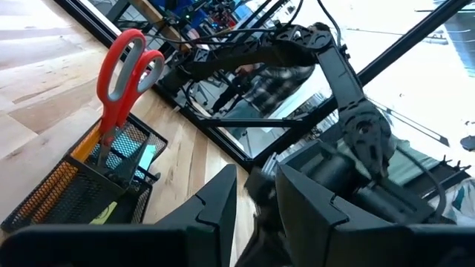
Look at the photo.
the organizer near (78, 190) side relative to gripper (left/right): left
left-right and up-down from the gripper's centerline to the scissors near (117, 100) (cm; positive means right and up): [-12, 1]
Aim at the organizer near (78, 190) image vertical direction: down
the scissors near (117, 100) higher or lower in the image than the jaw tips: higher
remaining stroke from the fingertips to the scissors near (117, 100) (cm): 12
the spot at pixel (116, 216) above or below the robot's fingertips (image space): below
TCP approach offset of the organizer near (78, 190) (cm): 8
